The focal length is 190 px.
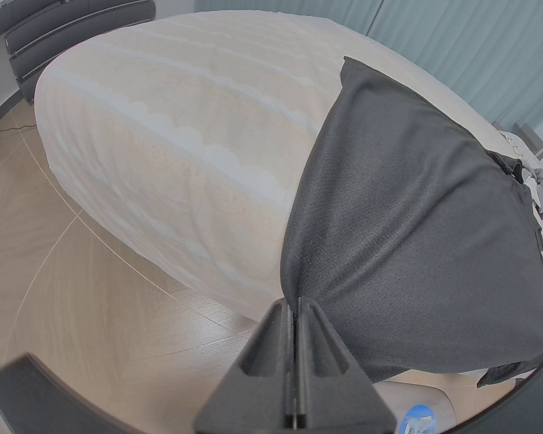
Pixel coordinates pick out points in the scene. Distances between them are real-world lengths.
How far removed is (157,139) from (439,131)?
348mm

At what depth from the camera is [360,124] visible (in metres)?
0.160

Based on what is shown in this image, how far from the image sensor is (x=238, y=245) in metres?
0.121

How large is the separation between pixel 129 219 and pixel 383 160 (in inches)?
9.34

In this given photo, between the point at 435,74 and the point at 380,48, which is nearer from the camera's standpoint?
the point at 380,48

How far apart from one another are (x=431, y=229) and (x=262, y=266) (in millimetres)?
147

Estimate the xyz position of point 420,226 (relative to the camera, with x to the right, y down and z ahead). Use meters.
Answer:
(0.126, 0.010, 0.135)

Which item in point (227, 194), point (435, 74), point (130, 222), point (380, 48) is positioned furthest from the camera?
point (435, 74)

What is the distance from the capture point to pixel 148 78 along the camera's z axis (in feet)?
0.456

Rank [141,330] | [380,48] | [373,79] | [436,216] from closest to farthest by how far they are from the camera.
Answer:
[436,216] → [373,79] → [141,330] → [380,48]

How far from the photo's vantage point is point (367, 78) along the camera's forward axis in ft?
0.672

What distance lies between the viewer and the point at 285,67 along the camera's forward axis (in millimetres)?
197

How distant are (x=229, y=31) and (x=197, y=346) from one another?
0.661 metres

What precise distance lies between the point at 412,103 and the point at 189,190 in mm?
338

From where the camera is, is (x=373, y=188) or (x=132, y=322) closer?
(x=373, y=188)

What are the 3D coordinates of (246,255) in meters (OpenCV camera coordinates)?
(-0.016, 0.024, 0.122)

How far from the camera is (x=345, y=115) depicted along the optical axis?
15.6 cm

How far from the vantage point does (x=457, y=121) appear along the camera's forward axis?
0.309 metres

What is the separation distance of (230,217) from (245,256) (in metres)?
0.027

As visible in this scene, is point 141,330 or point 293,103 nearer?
point 293,103

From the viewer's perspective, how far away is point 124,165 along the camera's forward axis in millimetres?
124

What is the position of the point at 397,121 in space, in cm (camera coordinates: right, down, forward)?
(14.7, -11.3, 18.1)

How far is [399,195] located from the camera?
0.442 feet
